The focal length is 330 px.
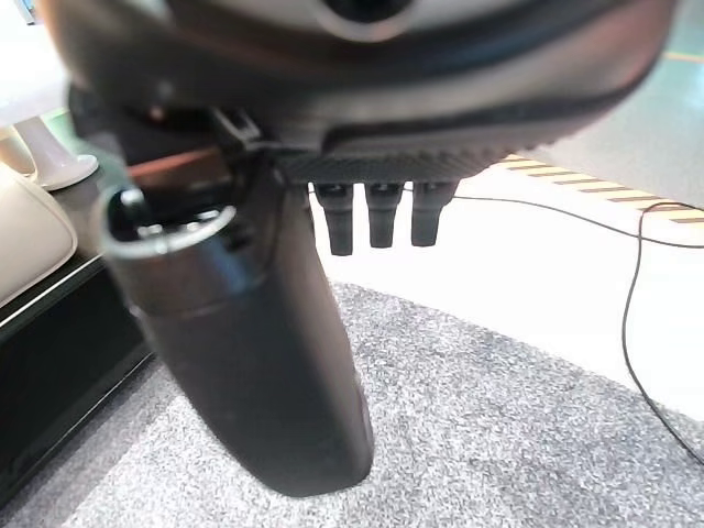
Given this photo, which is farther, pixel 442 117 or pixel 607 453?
pixel 607 453

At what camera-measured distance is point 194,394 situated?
6.6 cm

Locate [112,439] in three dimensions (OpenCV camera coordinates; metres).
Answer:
(-0.332, 0.230, 0.469)

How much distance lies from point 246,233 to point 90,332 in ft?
1.75

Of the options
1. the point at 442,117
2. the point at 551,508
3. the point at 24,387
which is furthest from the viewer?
the point at 24,387

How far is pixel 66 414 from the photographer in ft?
1.51

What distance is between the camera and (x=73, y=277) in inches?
16.05

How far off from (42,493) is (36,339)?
0.21 metres

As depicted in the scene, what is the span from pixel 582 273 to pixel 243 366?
2.135 ft

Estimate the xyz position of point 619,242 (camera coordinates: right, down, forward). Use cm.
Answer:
(48.7, -6.0, 60.1)

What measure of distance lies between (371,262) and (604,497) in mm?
462

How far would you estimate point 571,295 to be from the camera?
1.758 ft

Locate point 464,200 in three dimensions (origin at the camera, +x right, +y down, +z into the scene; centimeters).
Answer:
(26.0, -17.0, 75.4)

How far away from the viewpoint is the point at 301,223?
0.07m

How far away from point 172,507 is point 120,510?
67 mm

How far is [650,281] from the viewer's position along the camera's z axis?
21.00 inches

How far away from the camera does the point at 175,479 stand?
0.42 metres

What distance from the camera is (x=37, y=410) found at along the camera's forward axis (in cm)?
43.0

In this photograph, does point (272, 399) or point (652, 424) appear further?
point (652, 424)

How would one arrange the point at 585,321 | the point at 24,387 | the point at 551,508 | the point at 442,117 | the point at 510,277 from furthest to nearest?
the point at 510,277 > the point at 585,321 > the point at 24,387 > the point at 551,508 > the point at 442,117

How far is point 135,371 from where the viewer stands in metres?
0.53

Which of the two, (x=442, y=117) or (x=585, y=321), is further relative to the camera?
(x=585, y=321)

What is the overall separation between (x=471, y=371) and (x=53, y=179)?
0.72 metres
